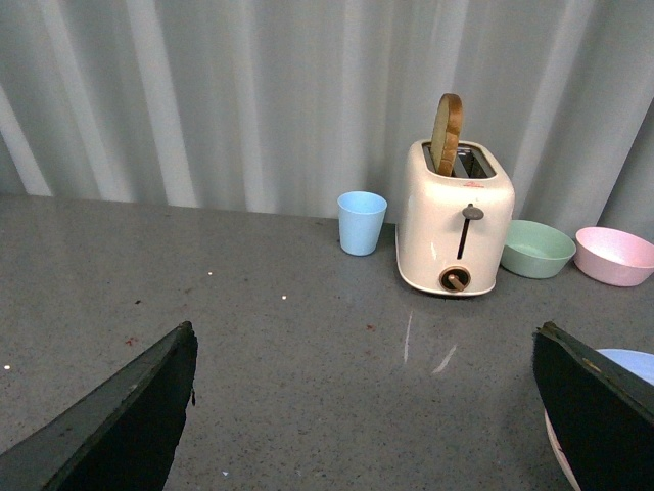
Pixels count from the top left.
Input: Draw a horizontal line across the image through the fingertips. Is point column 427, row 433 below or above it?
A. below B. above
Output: A
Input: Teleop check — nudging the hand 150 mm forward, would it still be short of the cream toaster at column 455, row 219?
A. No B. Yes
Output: B
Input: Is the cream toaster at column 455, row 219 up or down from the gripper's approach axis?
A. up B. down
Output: B
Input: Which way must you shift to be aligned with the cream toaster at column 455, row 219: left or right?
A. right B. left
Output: A
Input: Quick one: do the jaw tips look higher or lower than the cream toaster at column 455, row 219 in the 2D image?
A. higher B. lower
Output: B
